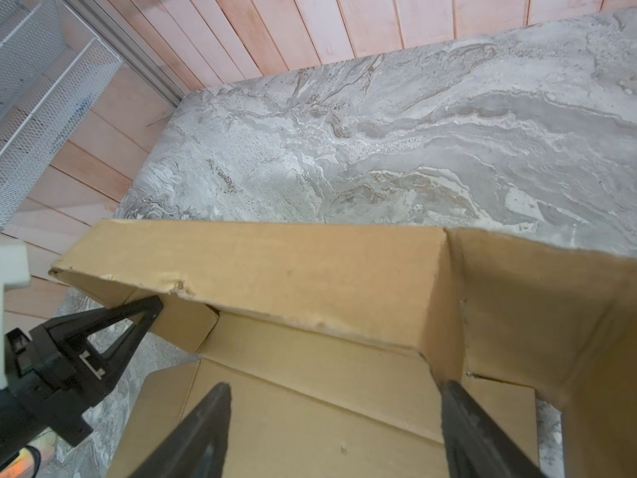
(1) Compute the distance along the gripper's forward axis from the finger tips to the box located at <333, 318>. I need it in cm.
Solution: 1.7 cm
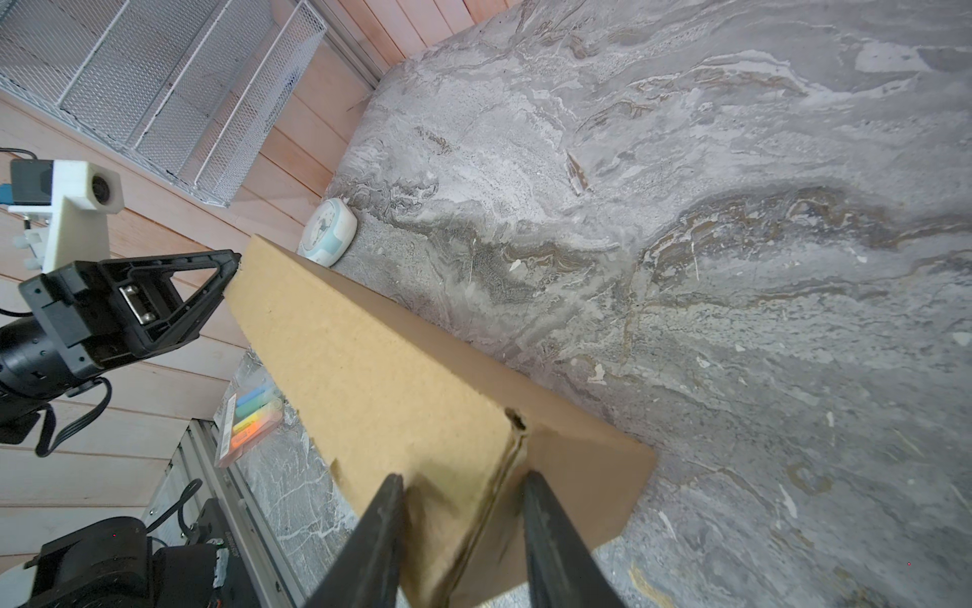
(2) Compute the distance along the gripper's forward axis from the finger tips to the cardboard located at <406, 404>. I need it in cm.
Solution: 2.2 cm
